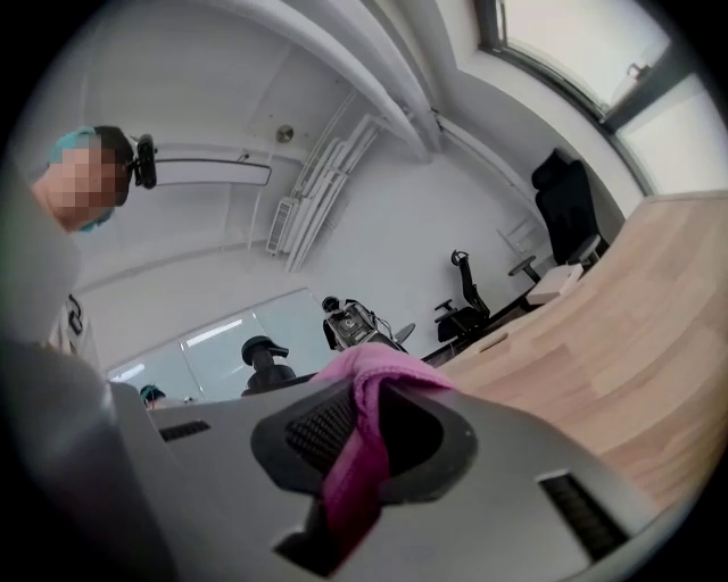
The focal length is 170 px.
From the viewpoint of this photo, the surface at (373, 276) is 2.532 meters away.
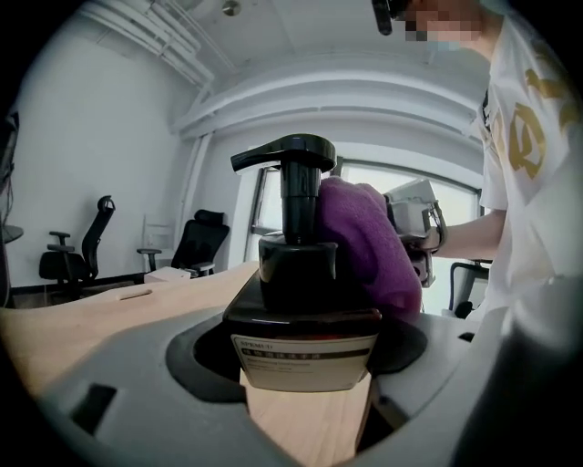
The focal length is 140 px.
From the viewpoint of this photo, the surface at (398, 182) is 1.145 meters away.
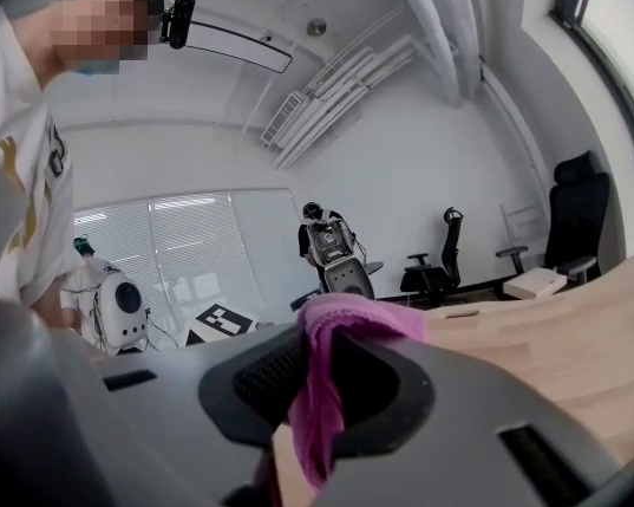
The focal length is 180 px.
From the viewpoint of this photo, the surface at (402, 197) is 1.962 meters away.
